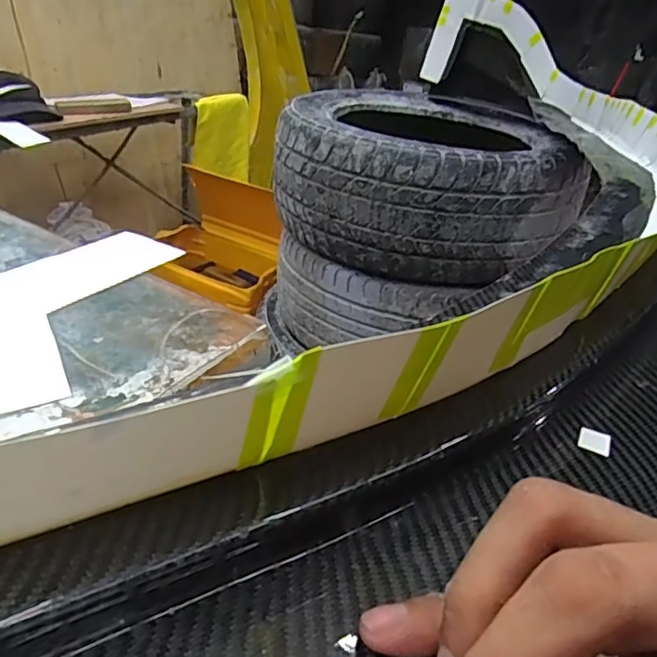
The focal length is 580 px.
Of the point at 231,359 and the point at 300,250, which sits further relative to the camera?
the point at 300,250

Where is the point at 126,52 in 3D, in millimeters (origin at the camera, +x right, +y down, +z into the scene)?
(-640, -873, 1827)

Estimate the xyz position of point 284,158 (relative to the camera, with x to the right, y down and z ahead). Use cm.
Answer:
(-8.2, -31.5, 107.0)

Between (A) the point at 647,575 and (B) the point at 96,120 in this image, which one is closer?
(A) the point at 647,575

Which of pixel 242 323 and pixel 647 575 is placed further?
pixel 242 323

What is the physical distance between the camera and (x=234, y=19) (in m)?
2.136

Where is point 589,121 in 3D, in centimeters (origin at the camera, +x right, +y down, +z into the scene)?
(43.2, -34.2, 95.5)

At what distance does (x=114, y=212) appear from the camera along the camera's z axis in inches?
70.03

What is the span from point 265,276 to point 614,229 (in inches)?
45.74

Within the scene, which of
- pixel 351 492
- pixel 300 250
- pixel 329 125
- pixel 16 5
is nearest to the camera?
pixel 351 492

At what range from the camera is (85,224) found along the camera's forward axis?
1.598 m

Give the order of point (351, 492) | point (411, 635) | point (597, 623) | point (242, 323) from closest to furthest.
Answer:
point (597, 623) < point (411, 635) < point (242, 323) < point (351, 492)

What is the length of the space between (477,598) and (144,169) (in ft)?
6.496

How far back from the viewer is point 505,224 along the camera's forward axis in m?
0.955

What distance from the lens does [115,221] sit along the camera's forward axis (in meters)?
1.784

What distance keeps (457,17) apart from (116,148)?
1.002m

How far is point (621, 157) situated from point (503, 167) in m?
0.220

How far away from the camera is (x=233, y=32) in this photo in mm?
2143

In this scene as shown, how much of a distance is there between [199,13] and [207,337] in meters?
2.060

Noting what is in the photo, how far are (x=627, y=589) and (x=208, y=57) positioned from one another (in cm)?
227.8

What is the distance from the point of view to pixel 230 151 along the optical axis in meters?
1.740

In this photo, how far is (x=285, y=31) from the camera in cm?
226.4

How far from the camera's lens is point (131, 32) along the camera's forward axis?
6.000 feet
